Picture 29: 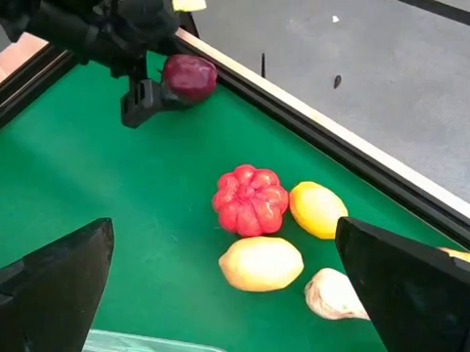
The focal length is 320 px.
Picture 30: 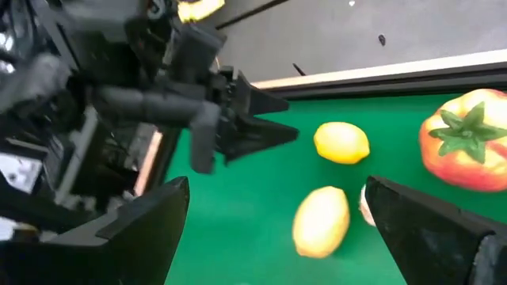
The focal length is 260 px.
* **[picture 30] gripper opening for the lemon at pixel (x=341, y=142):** 61 mm.
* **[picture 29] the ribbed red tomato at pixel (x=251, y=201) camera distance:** 329 mm.
